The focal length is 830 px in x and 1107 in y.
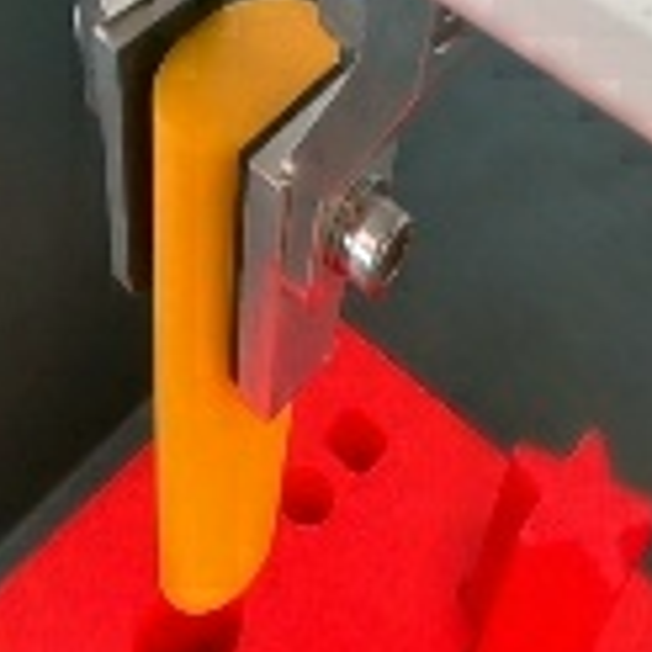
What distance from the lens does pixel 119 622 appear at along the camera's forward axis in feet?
0.752

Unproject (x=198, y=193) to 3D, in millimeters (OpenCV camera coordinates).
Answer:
(-19, -15, 127)

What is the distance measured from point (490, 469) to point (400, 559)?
0.139 feet

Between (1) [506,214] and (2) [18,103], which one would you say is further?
(1) [506,214]

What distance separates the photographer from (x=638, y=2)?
0.070 m

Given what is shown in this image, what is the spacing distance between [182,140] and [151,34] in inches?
0.71

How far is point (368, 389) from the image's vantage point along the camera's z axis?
11.46 inches

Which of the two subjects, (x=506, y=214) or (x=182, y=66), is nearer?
(x=182, y=66)

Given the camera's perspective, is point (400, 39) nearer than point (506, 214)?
Yes

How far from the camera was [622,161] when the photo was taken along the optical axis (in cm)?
32.4

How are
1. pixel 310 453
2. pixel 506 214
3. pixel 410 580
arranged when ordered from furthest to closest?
1. pixel 506 214
2. pixel 310 453
3. pixel 410 580

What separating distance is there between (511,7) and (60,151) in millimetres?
238

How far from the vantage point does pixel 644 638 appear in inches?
9.76

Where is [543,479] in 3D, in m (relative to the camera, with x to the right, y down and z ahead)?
(0.052, 0.028, 0.210)

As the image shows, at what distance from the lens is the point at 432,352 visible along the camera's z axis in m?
0.346

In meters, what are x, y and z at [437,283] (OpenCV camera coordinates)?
(0.043, -0.012, 0.347)

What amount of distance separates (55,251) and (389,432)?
12.8 cm

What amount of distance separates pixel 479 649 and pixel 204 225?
5.34 inches

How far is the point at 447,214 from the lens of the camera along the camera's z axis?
34.8cm

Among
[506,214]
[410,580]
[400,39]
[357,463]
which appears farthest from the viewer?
[506,214]

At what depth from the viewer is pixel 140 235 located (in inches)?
5.93

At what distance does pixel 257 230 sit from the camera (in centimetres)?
12.3

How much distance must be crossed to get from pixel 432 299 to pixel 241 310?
8.62 inches
